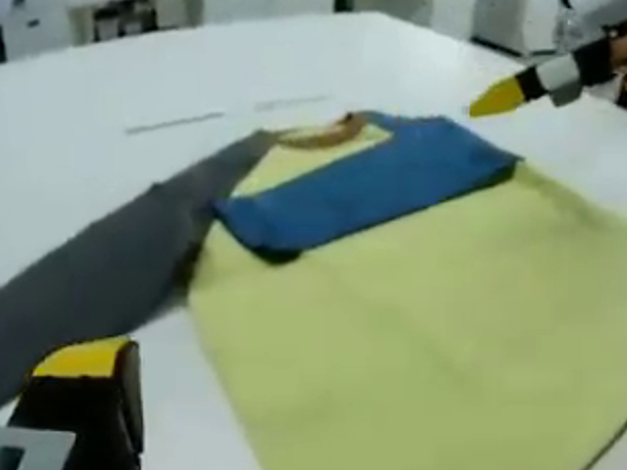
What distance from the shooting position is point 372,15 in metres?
1.135

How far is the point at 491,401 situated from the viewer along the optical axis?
21.6cm

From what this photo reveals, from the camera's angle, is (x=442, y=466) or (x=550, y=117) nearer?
(x=442, y=466)

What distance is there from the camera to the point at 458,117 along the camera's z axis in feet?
1.750

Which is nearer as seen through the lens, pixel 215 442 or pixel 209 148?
pixel 215 442

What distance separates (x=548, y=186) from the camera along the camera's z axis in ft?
1.245

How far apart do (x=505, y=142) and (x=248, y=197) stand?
31.0cm

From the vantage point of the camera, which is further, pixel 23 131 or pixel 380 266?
pixel 23 131

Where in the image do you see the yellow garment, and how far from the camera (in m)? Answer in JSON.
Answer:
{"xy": [433, 356], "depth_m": 0.246}

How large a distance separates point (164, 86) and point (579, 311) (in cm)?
63.4

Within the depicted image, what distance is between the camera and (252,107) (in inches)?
21.99

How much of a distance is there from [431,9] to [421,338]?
9.901 feet

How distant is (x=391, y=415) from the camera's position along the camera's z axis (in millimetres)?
216

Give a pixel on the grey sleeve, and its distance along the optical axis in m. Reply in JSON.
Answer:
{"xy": [56, 305], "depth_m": 0.278}

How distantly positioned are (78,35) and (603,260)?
2.582 metres

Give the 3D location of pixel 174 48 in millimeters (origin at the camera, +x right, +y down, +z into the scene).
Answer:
(-312, -382, 835)

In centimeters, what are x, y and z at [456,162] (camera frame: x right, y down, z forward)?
(14.5, -7.3, 42.0)

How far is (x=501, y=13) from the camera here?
3.320m

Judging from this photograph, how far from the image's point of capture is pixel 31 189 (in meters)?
0.404
